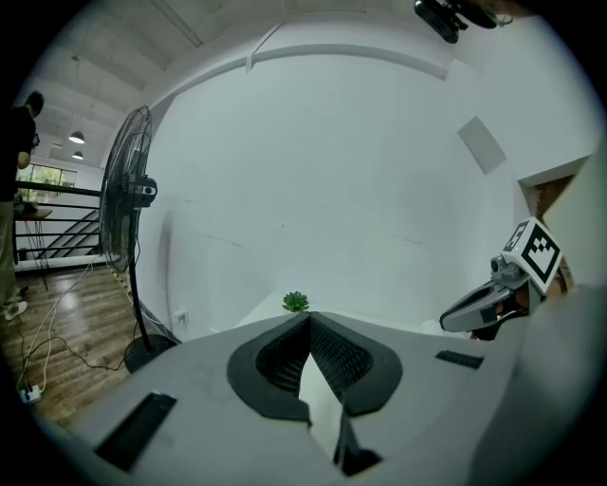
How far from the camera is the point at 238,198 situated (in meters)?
0.555

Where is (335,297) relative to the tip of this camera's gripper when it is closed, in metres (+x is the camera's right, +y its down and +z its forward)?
(0.094, 0.141, 0.378)

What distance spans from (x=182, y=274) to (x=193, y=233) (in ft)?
0.848

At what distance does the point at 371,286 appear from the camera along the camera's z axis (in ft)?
1.521

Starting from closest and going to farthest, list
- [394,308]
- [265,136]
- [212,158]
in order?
[394,308] → [265,136] → [212,158]

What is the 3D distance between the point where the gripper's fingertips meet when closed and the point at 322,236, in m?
0.393

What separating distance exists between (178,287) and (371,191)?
1.079m

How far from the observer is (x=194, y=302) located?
0.627 metres

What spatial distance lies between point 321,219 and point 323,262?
0.150m

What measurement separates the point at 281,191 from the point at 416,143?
570mm

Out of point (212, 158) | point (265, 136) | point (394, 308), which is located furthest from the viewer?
point (212, 158)

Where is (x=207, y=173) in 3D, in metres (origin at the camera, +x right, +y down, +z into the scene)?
(-0.498, -0.351, 0.591)

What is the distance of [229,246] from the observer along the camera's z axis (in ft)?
1.866

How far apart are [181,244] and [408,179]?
108.9cm

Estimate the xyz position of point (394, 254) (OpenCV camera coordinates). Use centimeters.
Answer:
(29.9, 4.0, 44.6)

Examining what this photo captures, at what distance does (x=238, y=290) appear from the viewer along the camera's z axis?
56.5 centimetres

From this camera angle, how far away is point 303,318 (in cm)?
9.7

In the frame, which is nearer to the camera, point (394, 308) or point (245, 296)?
point (394, 308)

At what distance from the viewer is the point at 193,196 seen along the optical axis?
0.612 meters

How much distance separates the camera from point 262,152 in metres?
0.530

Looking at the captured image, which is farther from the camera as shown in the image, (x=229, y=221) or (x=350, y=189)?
(x=229, y=221)

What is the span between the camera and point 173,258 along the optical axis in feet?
2.144

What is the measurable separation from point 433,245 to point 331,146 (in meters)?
0.523

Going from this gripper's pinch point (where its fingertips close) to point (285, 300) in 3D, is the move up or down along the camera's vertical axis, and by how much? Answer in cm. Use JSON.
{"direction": "down", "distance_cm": 9.5}

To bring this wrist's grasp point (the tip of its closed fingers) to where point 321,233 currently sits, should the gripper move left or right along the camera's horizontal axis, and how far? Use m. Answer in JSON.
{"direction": "right", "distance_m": 0.045}

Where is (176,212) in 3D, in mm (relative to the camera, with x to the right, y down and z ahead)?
(-737, -177, 641)

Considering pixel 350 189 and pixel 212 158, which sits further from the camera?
pixel 212 158
